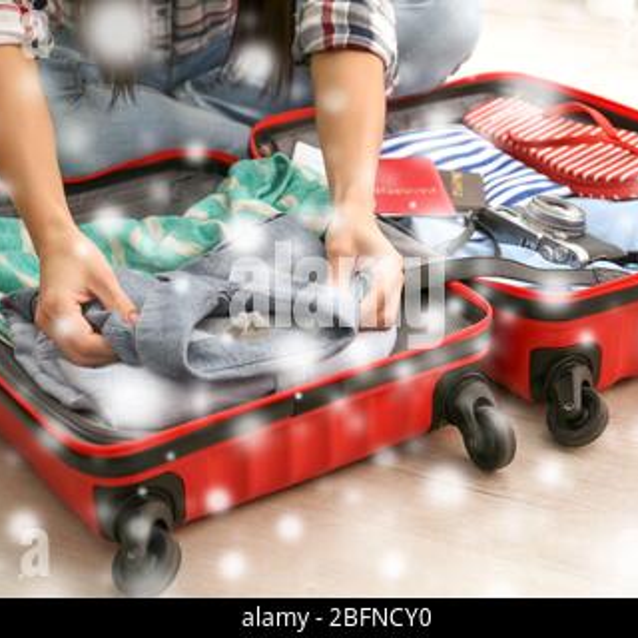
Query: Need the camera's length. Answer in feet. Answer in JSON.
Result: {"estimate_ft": 0.5}
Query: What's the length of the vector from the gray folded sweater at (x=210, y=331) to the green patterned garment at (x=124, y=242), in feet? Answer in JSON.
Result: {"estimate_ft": 0.7}
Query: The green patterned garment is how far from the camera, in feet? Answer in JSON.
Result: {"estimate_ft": 6.3}
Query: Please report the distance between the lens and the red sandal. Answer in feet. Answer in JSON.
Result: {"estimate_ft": 7.0}
